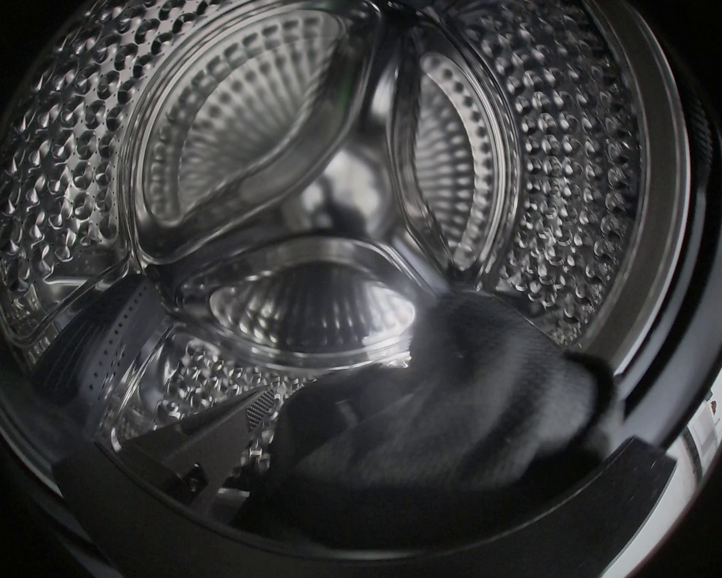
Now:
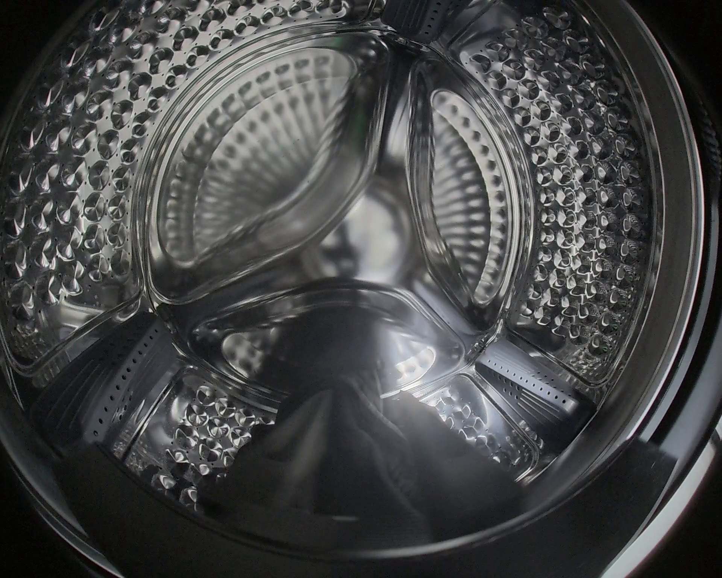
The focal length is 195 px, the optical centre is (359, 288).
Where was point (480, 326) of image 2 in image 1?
[459, 287]
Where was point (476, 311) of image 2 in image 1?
[456, 273]
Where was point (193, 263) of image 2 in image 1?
[178, 221]
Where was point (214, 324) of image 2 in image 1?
[200, 280]
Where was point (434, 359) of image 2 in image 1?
[414, 316]
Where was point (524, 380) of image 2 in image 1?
hidden
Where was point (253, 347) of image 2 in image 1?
[238, 302]
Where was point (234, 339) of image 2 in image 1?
[220, 294]
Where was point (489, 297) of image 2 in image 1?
[469, 261]
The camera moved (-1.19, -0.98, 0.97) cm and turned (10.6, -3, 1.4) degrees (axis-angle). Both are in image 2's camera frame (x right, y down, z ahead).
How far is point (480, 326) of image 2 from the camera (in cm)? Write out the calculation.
Match in image 1: (459, 287)
Lens distortion: too large to triangulate
Depth ~ 26.5 cm
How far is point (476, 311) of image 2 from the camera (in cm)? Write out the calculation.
Match in image 1: (456, 273)
Lens distortion: too large to triangulate
Depth ~ 26.1 cm
